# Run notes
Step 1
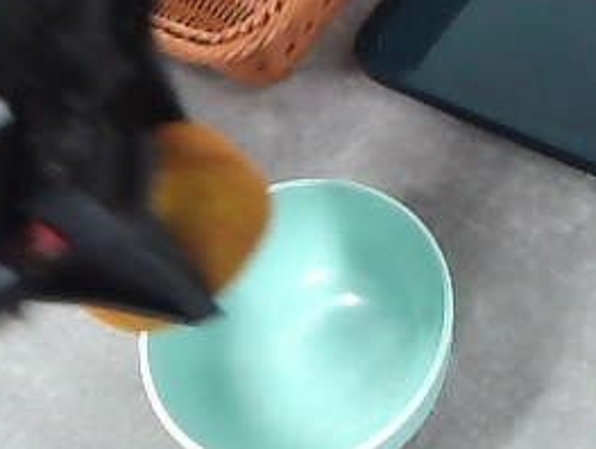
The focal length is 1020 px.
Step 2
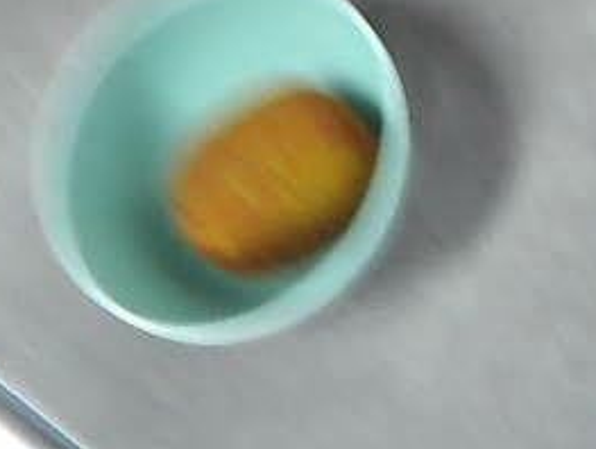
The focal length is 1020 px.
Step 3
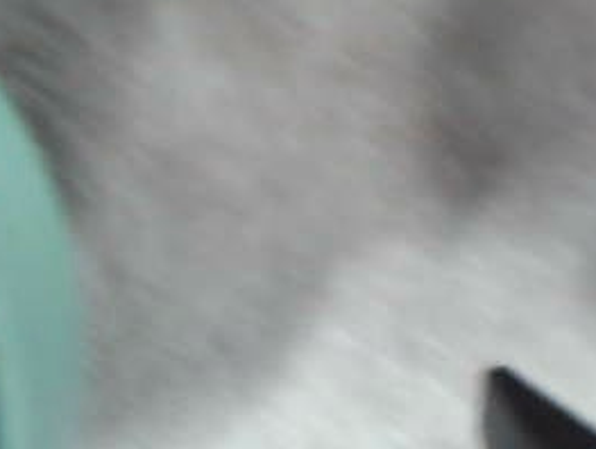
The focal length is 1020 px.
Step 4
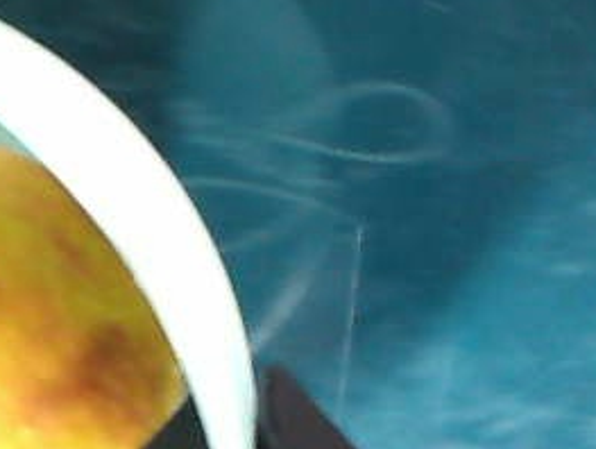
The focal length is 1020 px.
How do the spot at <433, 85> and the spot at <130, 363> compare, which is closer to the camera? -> the spot at <130, 363>
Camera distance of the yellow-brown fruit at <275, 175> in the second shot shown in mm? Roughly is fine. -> 311 mm
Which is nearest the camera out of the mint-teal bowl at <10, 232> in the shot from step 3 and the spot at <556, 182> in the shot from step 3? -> the mint-teal bowl at <10, 232> in the shot from step 3
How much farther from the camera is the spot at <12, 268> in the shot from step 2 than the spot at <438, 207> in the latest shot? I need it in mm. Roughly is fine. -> 230 mm
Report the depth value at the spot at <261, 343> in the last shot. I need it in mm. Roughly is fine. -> 171 mm
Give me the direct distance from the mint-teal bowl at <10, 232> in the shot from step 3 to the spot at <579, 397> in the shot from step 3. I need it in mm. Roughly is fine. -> 83 mm
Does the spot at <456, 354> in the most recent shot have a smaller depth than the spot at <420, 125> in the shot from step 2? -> yes
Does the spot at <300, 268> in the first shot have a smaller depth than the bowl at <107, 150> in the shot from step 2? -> no
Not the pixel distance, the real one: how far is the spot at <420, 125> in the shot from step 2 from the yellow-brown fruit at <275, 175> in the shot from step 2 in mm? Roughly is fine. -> 64 mm
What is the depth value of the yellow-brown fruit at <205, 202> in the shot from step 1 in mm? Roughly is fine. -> 300 mm
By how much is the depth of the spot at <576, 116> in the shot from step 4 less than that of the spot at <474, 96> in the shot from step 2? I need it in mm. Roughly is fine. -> 187 mm
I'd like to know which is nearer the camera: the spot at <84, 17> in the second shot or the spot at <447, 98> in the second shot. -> the spot at <447, 98> in the second shot
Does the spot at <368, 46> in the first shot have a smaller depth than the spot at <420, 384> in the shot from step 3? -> no
